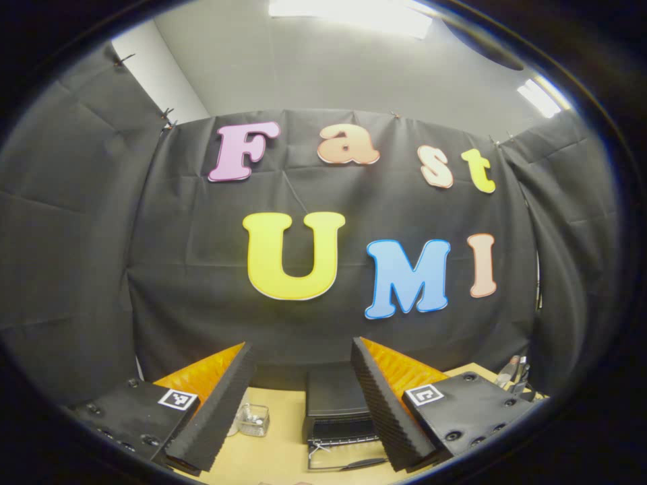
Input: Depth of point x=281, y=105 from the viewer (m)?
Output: 1.92 m.
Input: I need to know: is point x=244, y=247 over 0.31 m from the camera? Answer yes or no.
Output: Yes.
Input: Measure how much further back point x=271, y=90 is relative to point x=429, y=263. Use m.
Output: 0.93 m.
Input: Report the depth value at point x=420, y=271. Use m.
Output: 0.76 m.
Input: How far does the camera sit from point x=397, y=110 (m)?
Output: 1.86 m.
